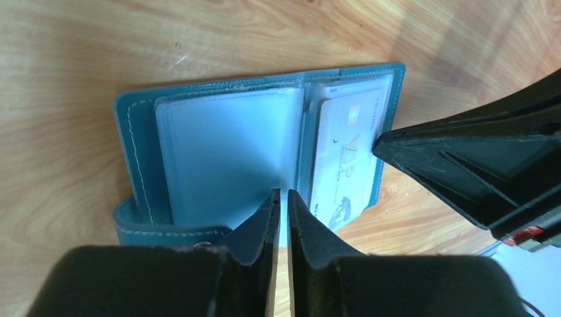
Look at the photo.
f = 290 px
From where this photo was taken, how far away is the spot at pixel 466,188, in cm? ~16.6 cm
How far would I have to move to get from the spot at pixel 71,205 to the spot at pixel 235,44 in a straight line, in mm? ~84 mm
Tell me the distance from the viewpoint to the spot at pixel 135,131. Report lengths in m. ~0.100 m
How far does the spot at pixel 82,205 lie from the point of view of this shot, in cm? ~10.2 cm
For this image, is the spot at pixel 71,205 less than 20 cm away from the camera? yes
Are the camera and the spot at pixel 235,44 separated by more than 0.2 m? no
